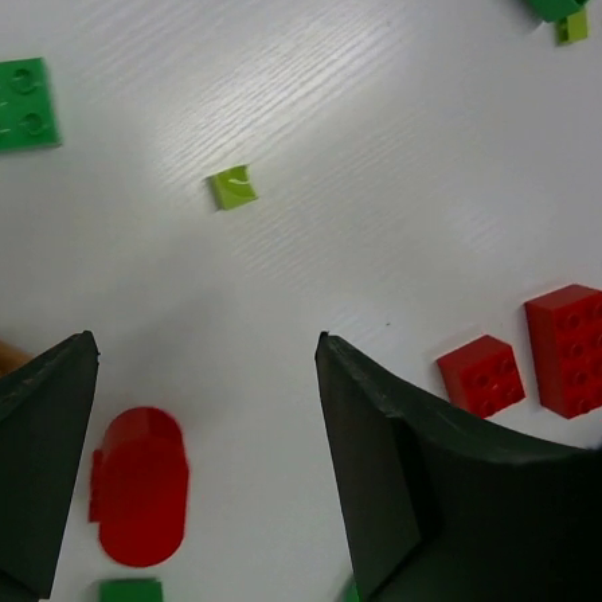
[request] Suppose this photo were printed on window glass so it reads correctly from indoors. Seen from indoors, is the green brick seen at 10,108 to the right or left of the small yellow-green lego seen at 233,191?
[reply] left
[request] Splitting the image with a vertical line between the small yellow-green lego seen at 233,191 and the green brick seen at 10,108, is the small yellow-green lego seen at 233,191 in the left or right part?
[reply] right
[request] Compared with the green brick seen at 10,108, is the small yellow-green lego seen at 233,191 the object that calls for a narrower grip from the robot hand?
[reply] yes
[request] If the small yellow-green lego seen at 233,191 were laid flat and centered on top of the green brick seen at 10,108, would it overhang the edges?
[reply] no
